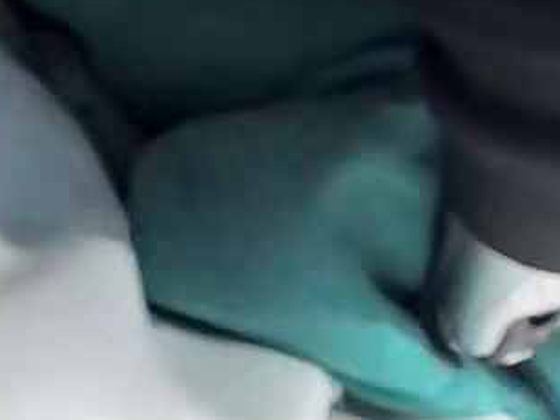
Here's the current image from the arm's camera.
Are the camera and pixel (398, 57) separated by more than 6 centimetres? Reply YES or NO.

YES.

